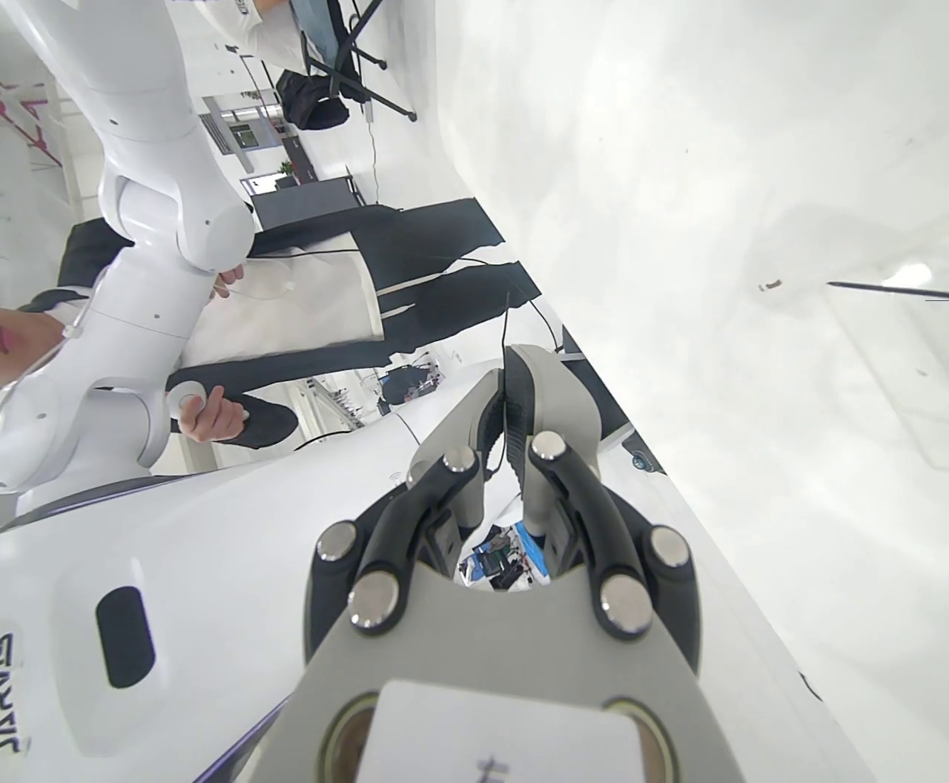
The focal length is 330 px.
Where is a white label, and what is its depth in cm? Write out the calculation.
Pixel: (430, 732)
Endpoints: (371, 731), (637, 731)
Apparent size = 637 - 371 = 266 px
True size ≈ 3.7 cm
Distance from the camera = focal length · true size / apparent size = 330 · 3.7 / 266 = 4.6 cm
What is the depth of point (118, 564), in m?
0.273
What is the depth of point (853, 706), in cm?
24.9
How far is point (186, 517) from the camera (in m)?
0.311
